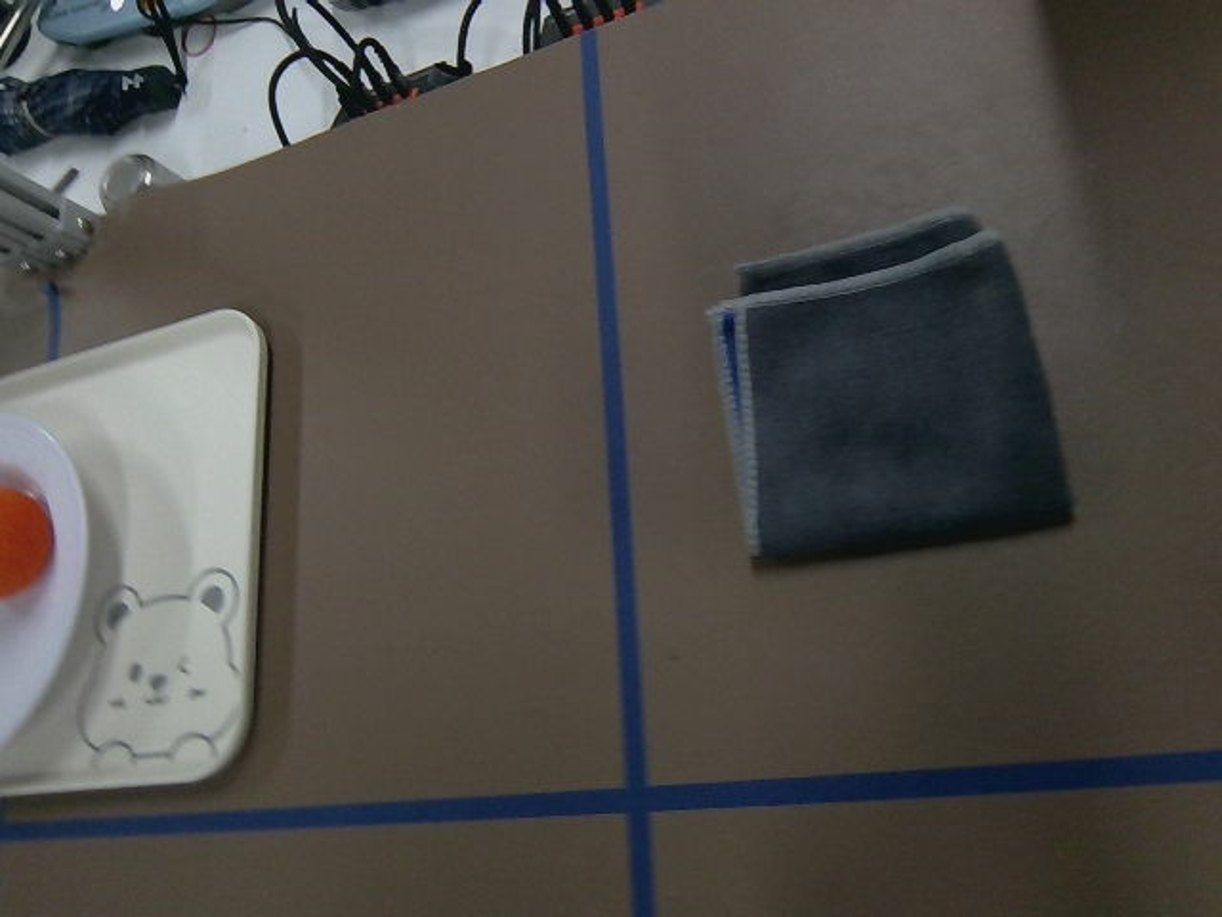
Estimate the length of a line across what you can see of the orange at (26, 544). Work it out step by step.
Actual size ~ 5.4 cm
Opposite edges: (26, 495), (26, 587)
Size in pixels = 587 - 495 = 92 px
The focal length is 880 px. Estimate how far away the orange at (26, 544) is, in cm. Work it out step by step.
Depth = focal length * actual size / size in pixels = 880 * 5.4 / 92 = 51.7 cm
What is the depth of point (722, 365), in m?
0.40
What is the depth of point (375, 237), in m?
0.51
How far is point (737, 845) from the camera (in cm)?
35.1
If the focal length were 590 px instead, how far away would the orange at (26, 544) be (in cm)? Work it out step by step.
Depth = focal length * actual size / size in pixels = 590 * 5.4 / 92 = 34.6 cm
